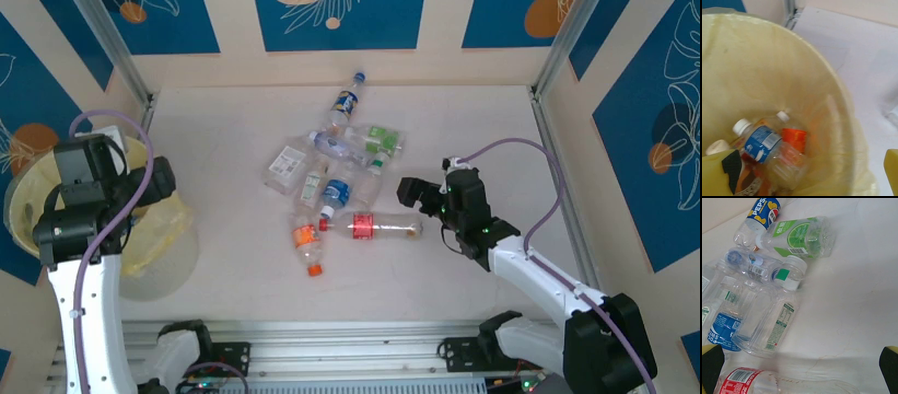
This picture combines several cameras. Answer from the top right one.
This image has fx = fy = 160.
camera to pixel 740,162 distance pls
Use a full sentence. -> Measured from the camera, pixel 740,162 is 98 millimetres away.
What depth does the camera see pixel 726,46 at? Use a full sentence. -> In this image, the depth of pixel 726,46 is roughly 211 millimetres.
Need depth of pixel 858,49 from the camera. Use a full sentence. -> From the viewpoint of this photo, pixel 858,49 is 522 millimetres away.
How do pixel 838,169 and pixel 888,166 compare, which is closer to the camera? Use a full sentence. -> Out of pixel 838,169 and pixel 888,166, closest to the camera is pixel 888,166.
